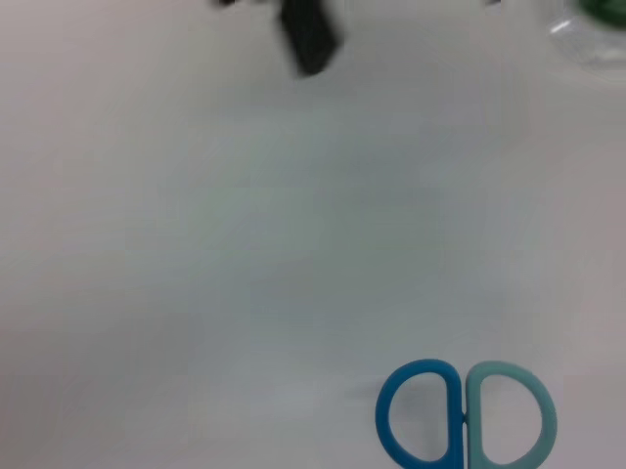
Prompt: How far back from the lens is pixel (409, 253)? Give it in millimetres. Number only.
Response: 261

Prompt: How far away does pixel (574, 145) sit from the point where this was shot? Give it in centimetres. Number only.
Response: 27.2

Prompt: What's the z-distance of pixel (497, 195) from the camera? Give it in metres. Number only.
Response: 0.267

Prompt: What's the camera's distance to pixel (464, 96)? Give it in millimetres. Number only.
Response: 281

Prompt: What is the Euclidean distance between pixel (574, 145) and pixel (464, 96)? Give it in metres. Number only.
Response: 0.055

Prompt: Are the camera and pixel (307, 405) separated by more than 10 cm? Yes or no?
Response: yes

